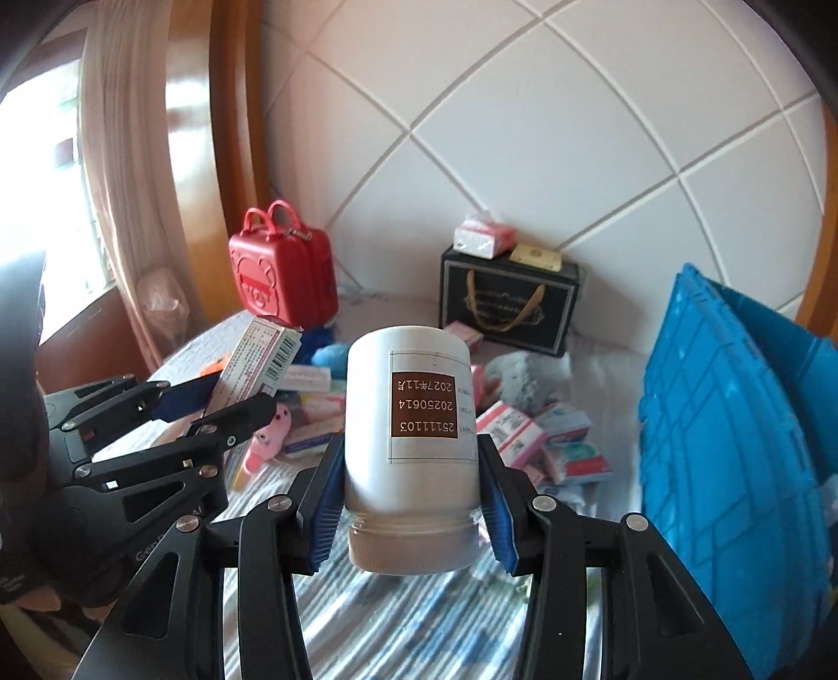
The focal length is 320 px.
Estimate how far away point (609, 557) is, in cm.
5.6
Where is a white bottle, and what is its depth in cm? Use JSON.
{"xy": [411, 438], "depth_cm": 8.8}
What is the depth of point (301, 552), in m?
0.060
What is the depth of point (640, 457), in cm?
40.7
